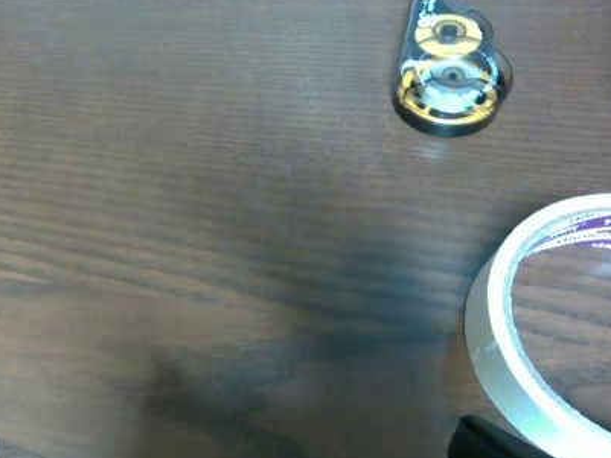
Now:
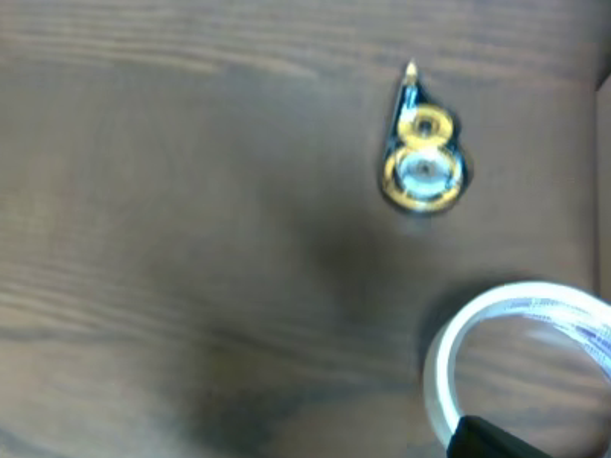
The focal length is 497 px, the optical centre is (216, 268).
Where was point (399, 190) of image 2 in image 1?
[421, 105]
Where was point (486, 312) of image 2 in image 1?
[544, 236]
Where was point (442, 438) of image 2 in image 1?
[496, 402]
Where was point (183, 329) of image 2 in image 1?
[151, 274]
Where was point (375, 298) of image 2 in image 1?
[396, 231]
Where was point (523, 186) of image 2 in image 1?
[574, 98]
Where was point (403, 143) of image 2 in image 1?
[422, 52]
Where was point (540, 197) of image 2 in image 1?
[596, 109]
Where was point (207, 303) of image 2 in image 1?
[183, 243]
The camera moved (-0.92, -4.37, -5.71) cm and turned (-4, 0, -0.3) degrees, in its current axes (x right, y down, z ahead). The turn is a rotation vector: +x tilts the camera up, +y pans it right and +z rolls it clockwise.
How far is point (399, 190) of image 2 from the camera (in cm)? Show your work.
Match in image 1: (421, 105)
Lens distortion: small
Without the rotation = (421, 105) rotated by (4, 0, 0.3) degrees = (427, 67)
Parallax in y = 67 - 190 = -123 px
Pixels from centre = 67 - 268 = -201 px
Depth = (focal length * move down - pixels from centre * move ahead) / parallax = (497 * (-4.37) - (-201) * (-5.71)) / (-123) = (-2171.89 - 1147.71) / (-123) = -3319.6 / (-123) = 27.0 cm
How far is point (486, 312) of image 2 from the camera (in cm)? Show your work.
Match in image 1: (544, 236)
Lens distortion: small
Without the rotation = (544, 236) rotated by (4, 0, 0.3) degrees = (547, 203)
Parallax in y = 203 - 312 = -109 px
Pixels from centre = 203 - 268 = -65 px
Depth = (focal length * move down - pixels from centre * move ahead) / parallax = (497 * (-4.37) - (-65) * (-5.71)) / (-109) = (-2171.89 - 371.15) / (-109) = -2543.04 / (-109) = 23.3 cm
